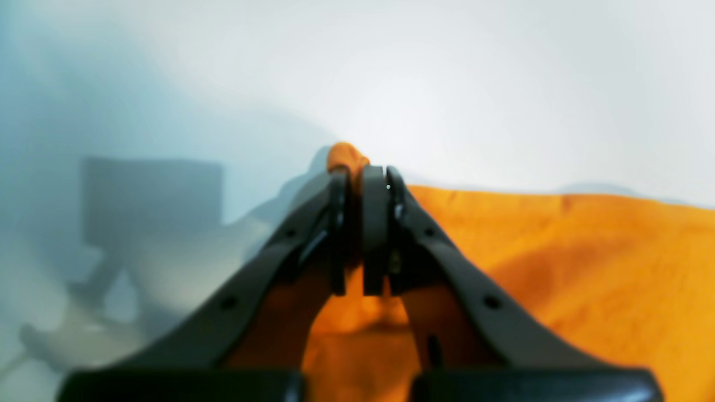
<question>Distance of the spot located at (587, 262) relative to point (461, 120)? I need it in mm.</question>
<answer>90</answer>
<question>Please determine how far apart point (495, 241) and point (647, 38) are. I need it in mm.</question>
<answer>120</answer>
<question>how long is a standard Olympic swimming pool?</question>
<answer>An Olympic pool is 50 metres long.</answer>
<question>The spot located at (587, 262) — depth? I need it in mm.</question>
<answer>142</answer>
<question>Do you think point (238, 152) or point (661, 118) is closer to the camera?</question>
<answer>point (238, 152)</answer>
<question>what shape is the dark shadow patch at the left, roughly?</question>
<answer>roughly square, with a thin stem below</answer>
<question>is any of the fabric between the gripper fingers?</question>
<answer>yes, a pinched bit</answer>
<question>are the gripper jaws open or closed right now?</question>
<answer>closed, or nearly so</answer>
